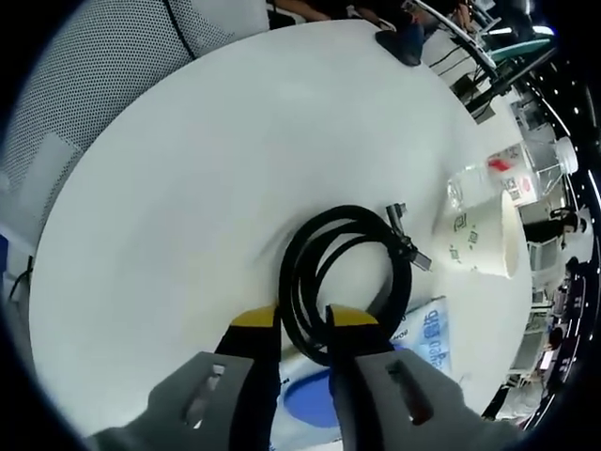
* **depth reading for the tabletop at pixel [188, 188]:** 122 millimetres
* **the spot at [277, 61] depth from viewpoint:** 162 millimetres
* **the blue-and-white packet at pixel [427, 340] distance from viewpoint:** 135 millimetres
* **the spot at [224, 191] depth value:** 129 millimetres
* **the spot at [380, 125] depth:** 178 millimetres
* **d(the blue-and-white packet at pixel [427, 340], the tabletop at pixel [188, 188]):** 241 millimetres
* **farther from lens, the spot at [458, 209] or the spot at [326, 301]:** the spot at [458, 209]
